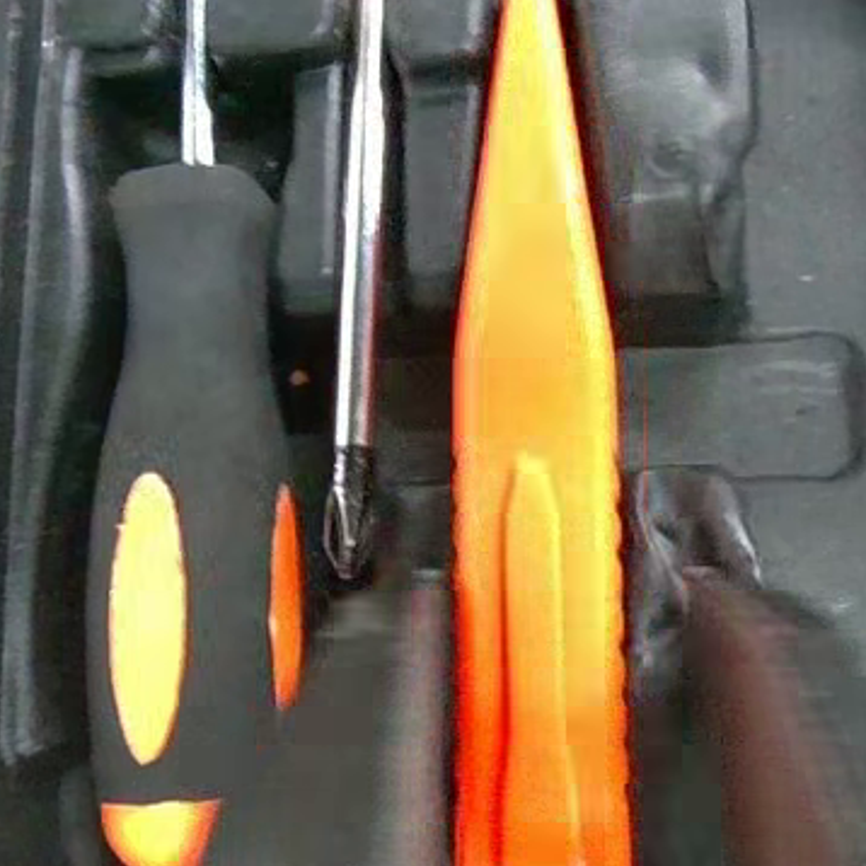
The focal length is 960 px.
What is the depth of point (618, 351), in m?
0.12
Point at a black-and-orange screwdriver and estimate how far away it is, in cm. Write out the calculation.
Pixel: (194, 540)
Edges: (107, 425), (281, 425)
Span in pixels = 281 − 107 = 174 px
True span ≈ 1.9 cm
Depth = focal length × true span ÷ span in pixels = 960 × 1.9 ÷ 174 = 10.5 cm
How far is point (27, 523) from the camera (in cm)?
10.1
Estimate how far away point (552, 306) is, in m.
0.10
